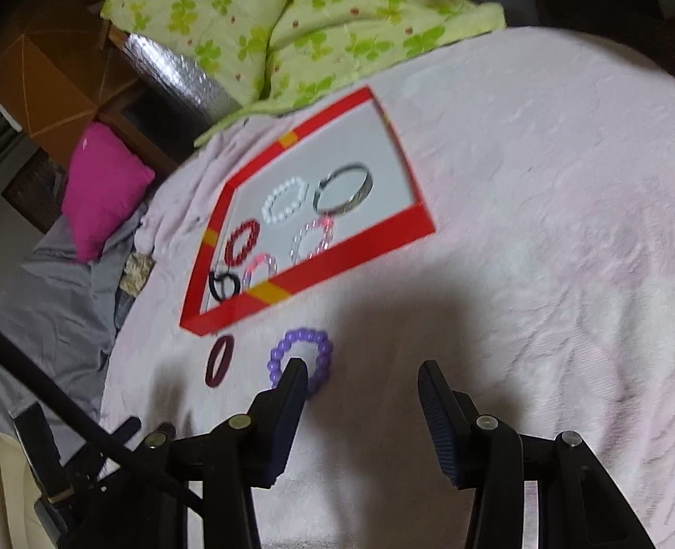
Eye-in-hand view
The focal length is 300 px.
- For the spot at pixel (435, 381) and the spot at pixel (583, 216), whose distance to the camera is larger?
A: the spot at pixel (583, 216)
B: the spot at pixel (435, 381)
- A
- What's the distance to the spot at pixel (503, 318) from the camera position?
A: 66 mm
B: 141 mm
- B
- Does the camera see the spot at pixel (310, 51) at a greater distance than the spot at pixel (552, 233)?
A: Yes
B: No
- A
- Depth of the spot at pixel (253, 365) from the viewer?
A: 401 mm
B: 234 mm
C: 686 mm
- B
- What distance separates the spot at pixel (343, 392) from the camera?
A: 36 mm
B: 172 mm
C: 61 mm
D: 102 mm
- B
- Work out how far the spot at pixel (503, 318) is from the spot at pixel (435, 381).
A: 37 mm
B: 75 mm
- B
